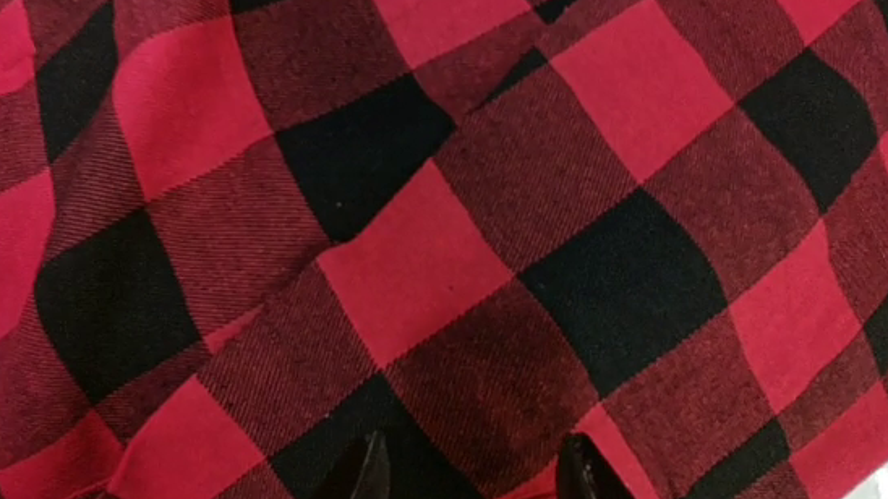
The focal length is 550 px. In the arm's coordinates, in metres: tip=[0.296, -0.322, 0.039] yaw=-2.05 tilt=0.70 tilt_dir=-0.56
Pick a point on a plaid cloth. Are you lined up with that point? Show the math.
Plaid cloth: pixel (480, 127)
Going straight down, the gripper lands at: (466, 437)
Error right in the image ≈ 0.002 m
Error up in the image ≈ 0.073 m
Image right, in the arm's axes = (cos(yaw), sin(yaw)) = (cos(-2.05), sin(-2.05)) = (-0.461, -0.887)
Image up, in the arm's axes = (-sin(yaw), cos(yaw)) = (0.887, -0.461)
Move = error right * image right + error up * image up = 0.002 * (-0.461, -0.887) + 0.073 * (0.887, -0.461) = (0.064, -0.035) m
Goal = tip + move = (0.296, -0.322) + (0.064, -0.035) = (0.360, -0.357) m
Length of the move = sqrt(0.064^2 + (-0.035)^2) = 0.073 m
Lined up (within 0.02 m)? 0.073 >= 0.02, so no
